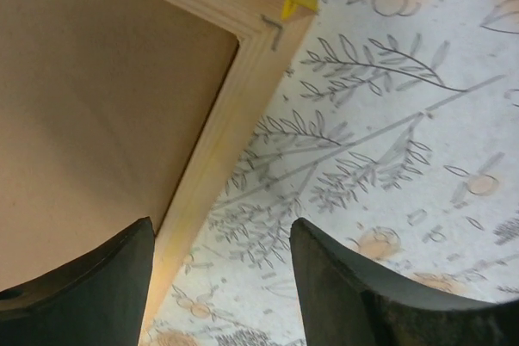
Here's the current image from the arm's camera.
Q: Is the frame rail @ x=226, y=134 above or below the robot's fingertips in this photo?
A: Above
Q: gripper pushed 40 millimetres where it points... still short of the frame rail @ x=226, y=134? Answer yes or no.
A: No
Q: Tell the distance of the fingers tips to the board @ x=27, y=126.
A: 90 millimetres
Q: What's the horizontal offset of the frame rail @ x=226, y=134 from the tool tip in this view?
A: Right by 2 millimetres
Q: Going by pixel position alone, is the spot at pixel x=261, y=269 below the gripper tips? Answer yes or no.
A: Yes
